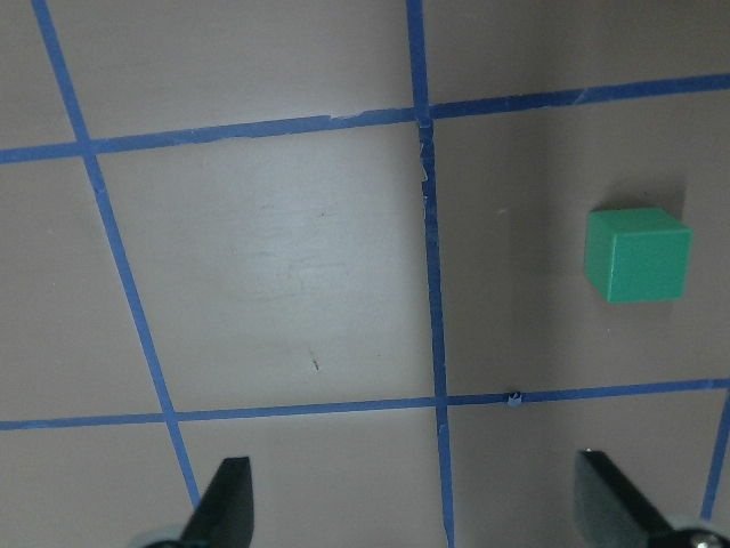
> How much deeper does the point at x=357, y=422 sit in the image than the point at x=564, y=42?
about 131 mm
